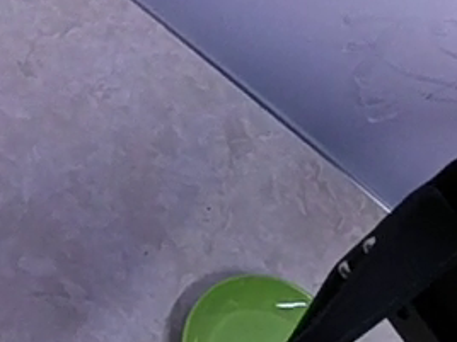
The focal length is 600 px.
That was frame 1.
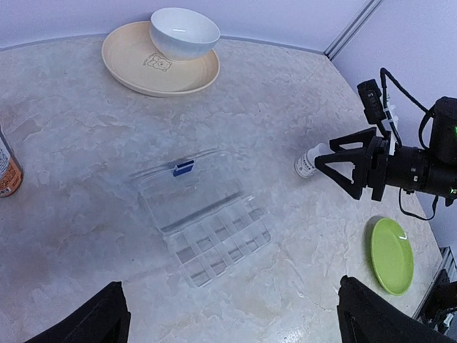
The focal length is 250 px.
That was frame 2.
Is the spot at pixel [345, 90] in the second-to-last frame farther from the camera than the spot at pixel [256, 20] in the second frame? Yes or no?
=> Yes.
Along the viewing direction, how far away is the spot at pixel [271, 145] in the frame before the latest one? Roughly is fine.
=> 23 inches.
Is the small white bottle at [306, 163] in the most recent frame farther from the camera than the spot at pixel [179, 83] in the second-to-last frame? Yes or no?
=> No.
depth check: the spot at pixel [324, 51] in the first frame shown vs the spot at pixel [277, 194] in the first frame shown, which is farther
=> The spot at pixel [324, 51] in the first frame shown.
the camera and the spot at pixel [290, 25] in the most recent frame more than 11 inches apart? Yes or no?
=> Yes.
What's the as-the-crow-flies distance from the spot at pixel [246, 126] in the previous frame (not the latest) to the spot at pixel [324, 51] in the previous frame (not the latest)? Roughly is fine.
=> 6 inches.
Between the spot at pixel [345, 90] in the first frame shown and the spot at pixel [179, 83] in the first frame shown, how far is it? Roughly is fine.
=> 8 inches.
